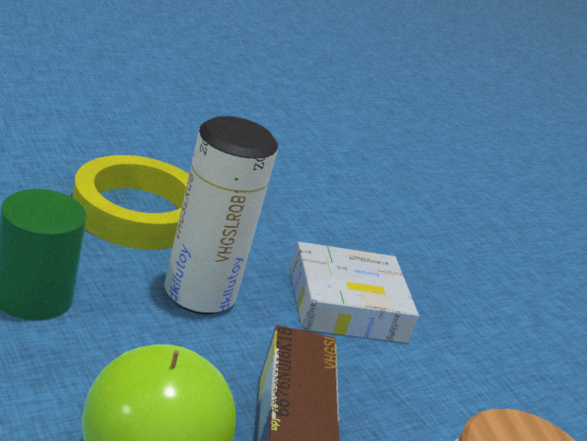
(1) Would a ruler show the box near (x=352, y=293) as wider than 7 cm? (yes/no)
Solution: Yes.
(2) Check whether the width of the can near (x=219, y=213) is under 3 cm. (yes/no)
Solution: No.
(3) How much distance lies between the can near (x=219, y=213) and the roll of tape near (x=125, y=220), point to point? Roughly is fine.
Solution: 11 cm.
(4) Estimate the actual length of the can near (x=219, y=213). Roughly is fine.
Solution: 14 cm.
